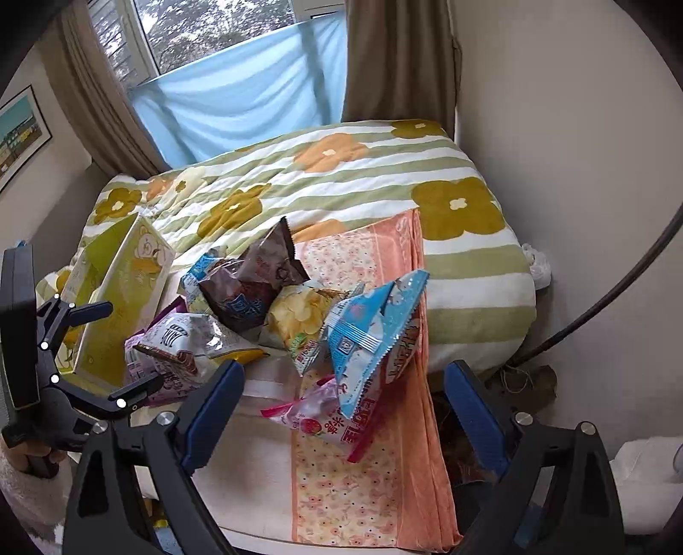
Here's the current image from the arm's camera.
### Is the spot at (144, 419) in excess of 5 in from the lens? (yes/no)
yes

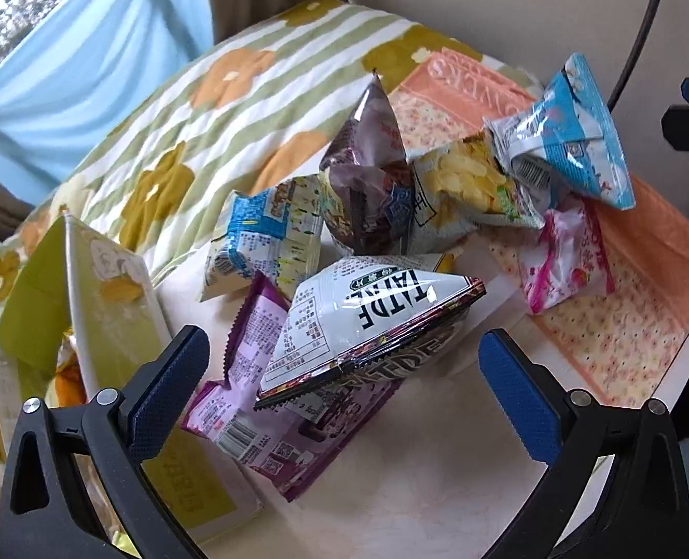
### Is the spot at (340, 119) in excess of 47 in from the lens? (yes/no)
no

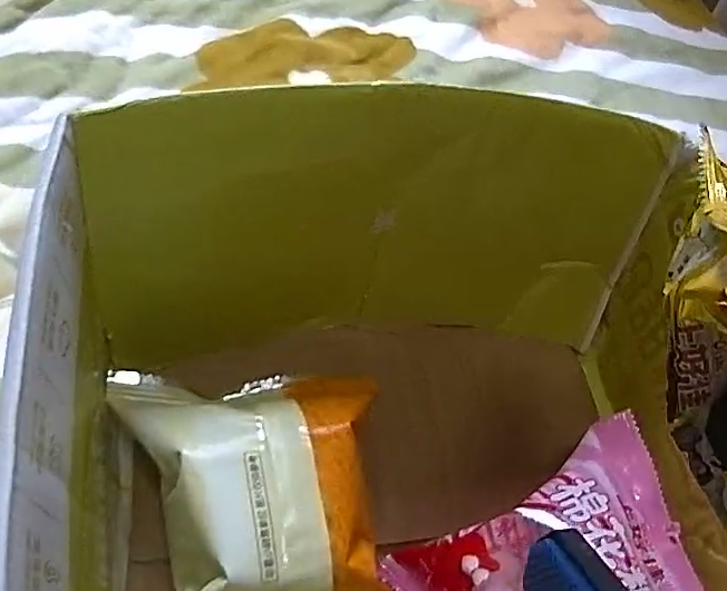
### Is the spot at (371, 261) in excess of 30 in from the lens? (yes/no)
no

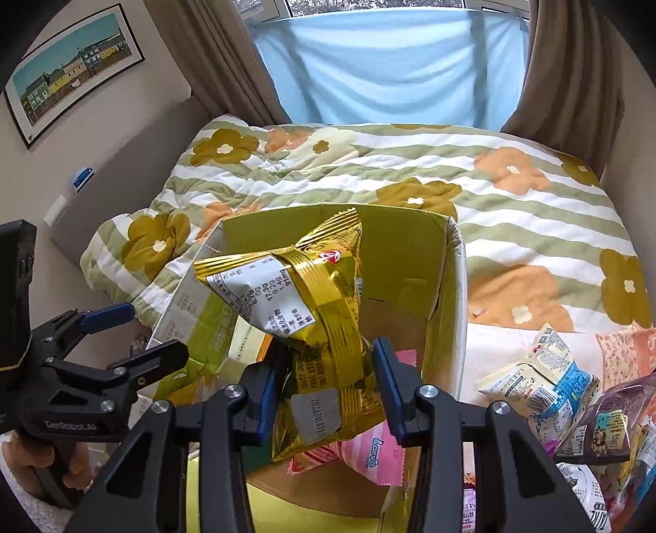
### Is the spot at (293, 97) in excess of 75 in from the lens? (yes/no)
no

